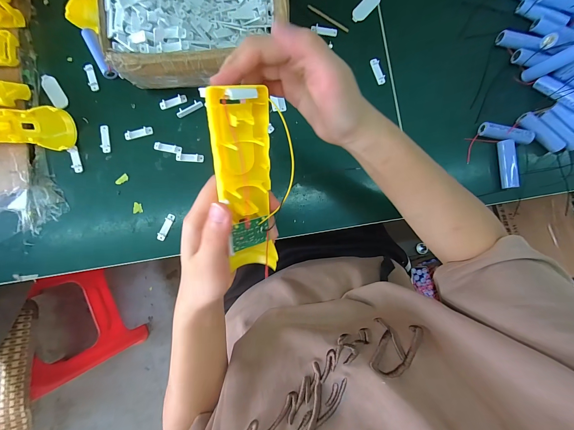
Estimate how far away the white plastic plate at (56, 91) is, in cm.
35.3
